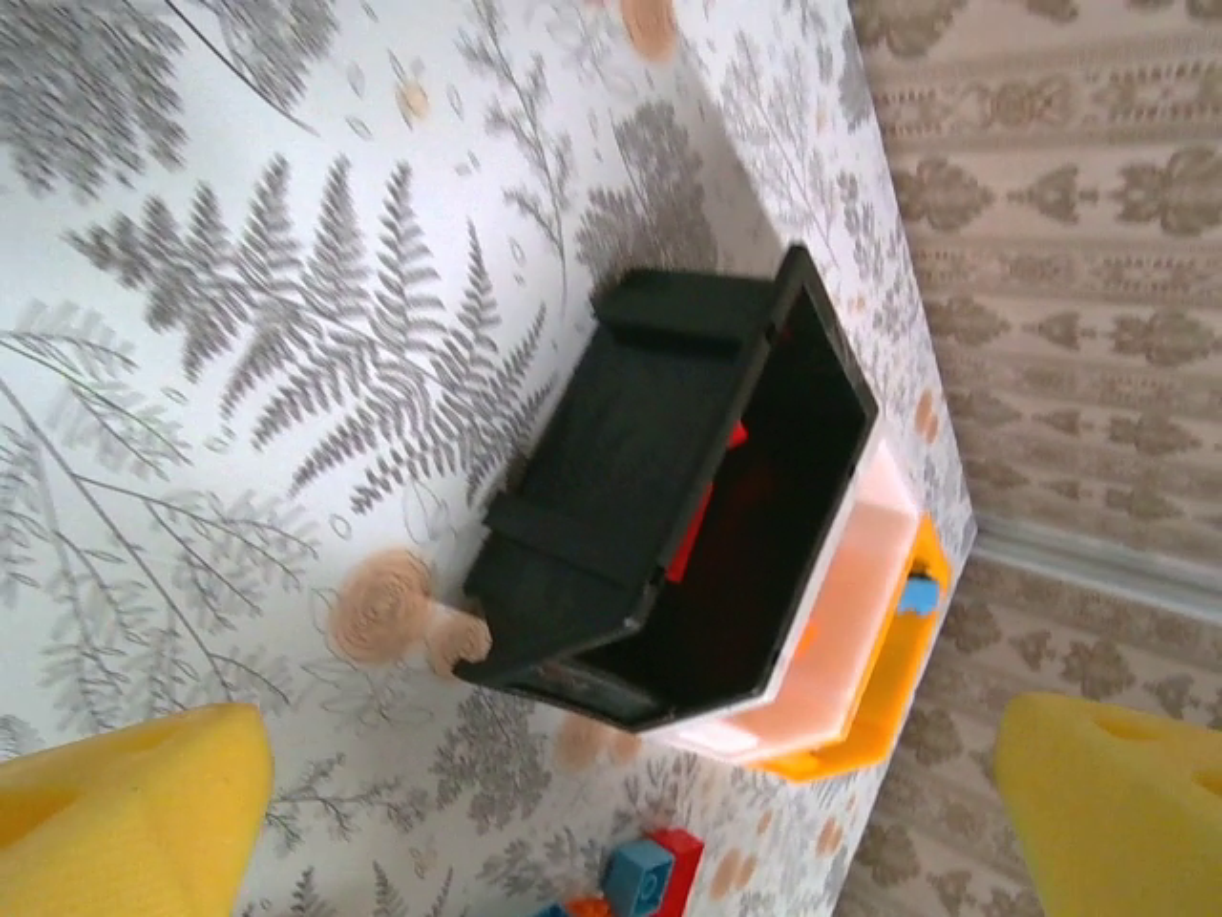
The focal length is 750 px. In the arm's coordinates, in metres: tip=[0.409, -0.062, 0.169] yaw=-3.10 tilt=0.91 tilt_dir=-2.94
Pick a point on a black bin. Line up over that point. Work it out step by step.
Black bin: at (650, 497)
Spot straight below the gripper: (152, 485)
Offset right in the picture ≈ 0.118 m
Offset up in the picture ≈ -0.026 m
Picture right, in the arm's axes = (cos(yaw), sin(yaw)) = (cos(-3.10), sin(-3.10)) = (-0.999, -0.042)
Picture up, in the arm's axes = (-sin(yaw), cos(yaw)) = (0.042, -0.999)
Move = offset right × picture right + offset up × picture up = 0.118 × (-0.999, -0.042) + (-0.026) × (0.042, -0.999) = (-0.119, 0.021) m
Target = tip + move = (0.409, -0.062) + (-0.119, 0.021) = (0.290, -0.041) m
Length of the move = √((-0.119)² + 0.021²) = 0.121 m
Already lined up (within 0.02 m)? 0.121 ≥ 0.02, so no
